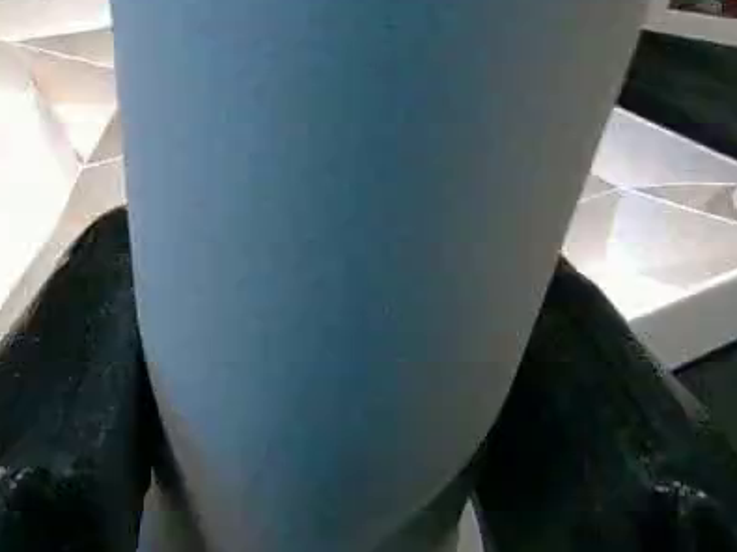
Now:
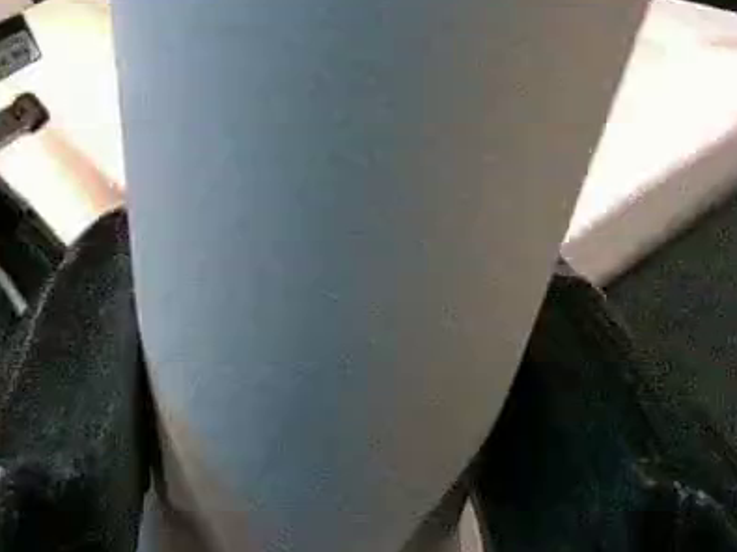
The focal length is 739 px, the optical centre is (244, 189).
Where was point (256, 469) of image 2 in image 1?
moved
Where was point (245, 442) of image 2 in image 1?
moved
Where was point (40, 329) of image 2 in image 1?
on the gripper
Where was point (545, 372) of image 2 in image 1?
on the gripper
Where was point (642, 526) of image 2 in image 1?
on the gripper
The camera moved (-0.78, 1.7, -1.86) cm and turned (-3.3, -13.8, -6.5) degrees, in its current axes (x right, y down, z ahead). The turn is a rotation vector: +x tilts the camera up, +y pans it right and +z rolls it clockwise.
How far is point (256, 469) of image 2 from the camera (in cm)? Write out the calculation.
In image 1: it moved, so can't triangulate
Estimated depth ≈ 6.7 cm
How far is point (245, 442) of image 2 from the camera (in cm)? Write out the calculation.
In image 1: it moved, so can't triangulate
Estimated depth ≈ 6.5 cm
